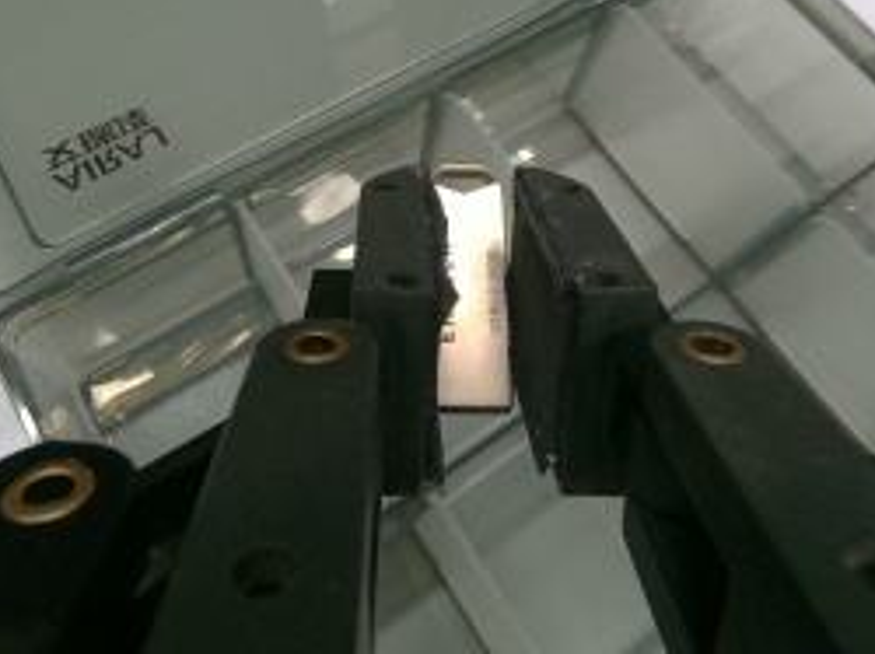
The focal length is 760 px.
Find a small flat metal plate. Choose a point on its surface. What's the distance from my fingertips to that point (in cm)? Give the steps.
Where the fingertips would meet: at (487, 248), depth ≈ 11.2 cm
Small flat metal plate: at (474, 292), depth ≈ 9.8 cm
Forward = object depth − fingertip depth = 9.8 − 11.2 = -1.4 cm
Right of the fingertips ≈ -0.3 cm
Down from the fingertips ≈ 0.5 cm
Straight-line distance = √(forward² + right² + down²) = √((-1.4)² + (-0.3)² + 0.5²) = 1.5 cm
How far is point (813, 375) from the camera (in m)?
0.177
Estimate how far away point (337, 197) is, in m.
0.191
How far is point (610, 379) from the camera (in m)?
0.078
